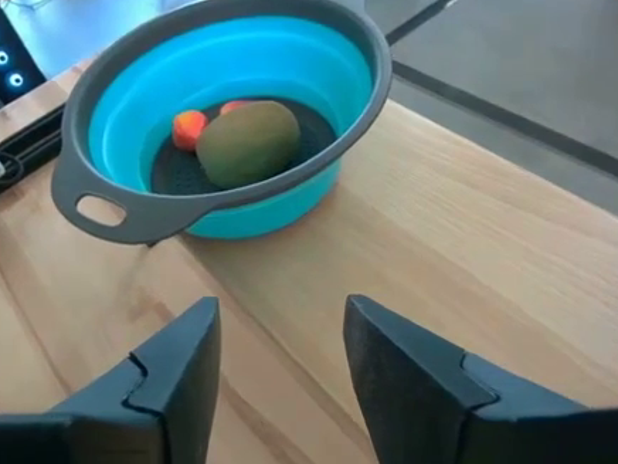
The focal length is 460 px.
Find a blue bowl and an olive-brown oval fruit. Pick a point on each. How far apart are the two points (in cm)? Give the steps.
Blue bowl: pixel (279, 61), depth ≈ 34.8 cm
Olive-brown oval fruit: pixel (248, 142), depth ≈ 28.9 cm
Offset across the image ≈ 7.8 cm
Depth offset = 34.8 − 28.9 = 5.9 cm
Total distance = √(offset across the image² + depth offset²) = √(7.8² + 5.9²) = 9.8 cm
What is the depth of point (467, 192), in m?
0.296
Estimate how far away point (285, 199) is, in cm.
26.6
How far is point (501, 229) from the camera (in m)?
0.276
